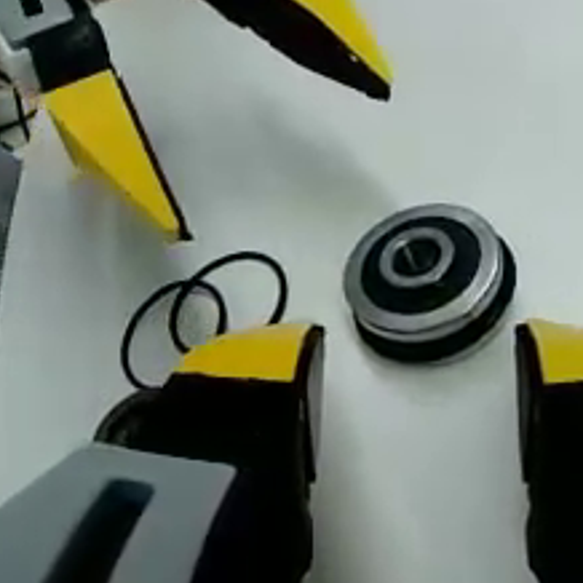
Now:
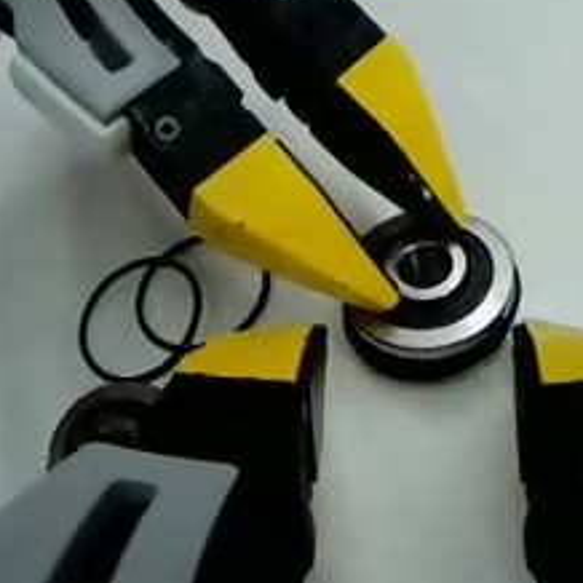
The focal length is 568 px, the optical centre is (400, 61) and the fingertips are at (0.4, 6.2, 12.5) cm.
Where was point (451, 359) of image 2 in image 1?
[445, 341]
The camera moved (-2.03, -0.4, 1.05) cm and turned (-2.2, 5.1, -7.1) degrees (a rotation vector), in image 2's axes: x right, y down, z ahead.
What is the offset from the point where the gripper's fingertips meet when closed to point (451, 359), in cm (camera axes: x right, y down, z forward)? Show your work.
In image 1: (445, 341)
Lens distortion: significant, but it mostly cancels in the depth
Corrected for the turn = (445, 341) rotated by (2.2, -5.1, 7.1) degrees = (361, 315)
Parallax in x = 361 − 451 = -90 px
Pixels from centre = 361 − 400 = -39 px
Depth = (focal length × move right − pixels from centre × move ahead) ÷ parallax = (568 × (-2.03) − (-39) × 1.05) ÷ (-90) = (-1153.04 − (-40.95)) ÷ (-90) = -1112.09 ÷ (-90) = 12.4 cm
Right of the camera ≈ 1.2 cm
Down from the camera ≈ 7.3 cm
From the fingertips = (right, down, depth) − fingertips = (1.2, 7.3, 12.4) − (0.4, 6.2, 12.5) = (0.8, 1.1, -0.1) cm
Would closing now pinch that exact spot? maybe
